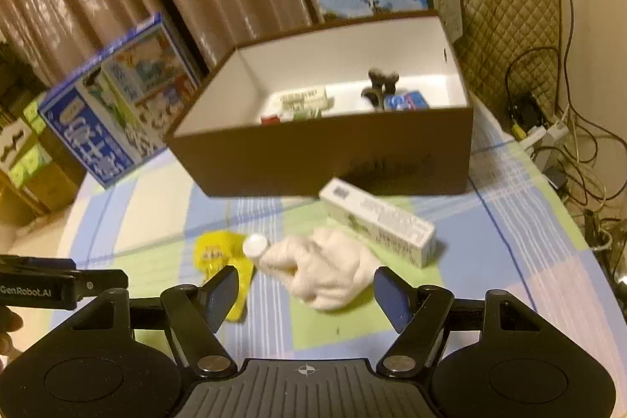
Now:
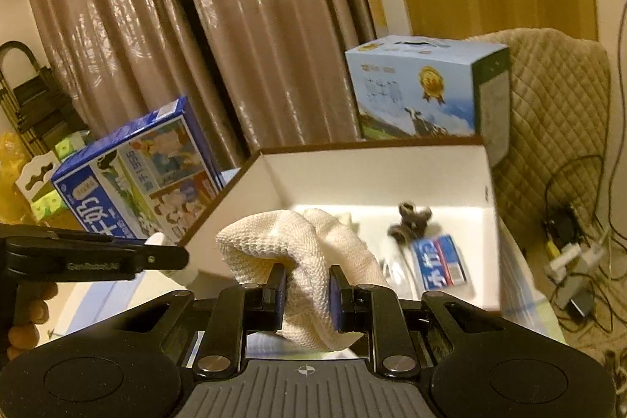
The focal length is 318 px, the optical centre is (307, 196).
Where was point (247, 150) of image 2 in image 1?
hidden
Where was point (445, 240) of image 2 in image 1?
[414, 94]
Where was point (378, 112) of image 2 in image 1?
[339, 9]
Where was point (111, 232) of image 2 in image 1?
[99, 151]
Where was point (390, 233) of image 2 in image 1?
[364, 94]
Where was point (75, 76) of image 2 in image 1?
[33, 42]
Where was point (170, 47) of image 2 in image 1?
out of view
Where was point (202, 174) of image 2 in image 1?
[182, 75]
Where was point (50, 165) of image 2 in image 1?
[20, 133]
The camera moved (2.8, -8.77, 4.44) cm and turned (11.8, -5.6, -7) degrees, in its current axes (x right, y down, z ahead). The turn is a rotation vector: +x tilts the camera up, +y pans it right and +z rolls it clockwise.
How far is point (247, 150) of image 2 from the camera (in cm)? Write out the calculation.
Same point in image 1: hidden, so can't triangulate
Depth ~ 172.4 cm
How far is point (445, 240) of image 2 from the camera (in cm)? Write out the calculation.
Same point in image 1: (414, 94)
Lens distortion: too large to triangulate
Depth ~ 35.3 cm
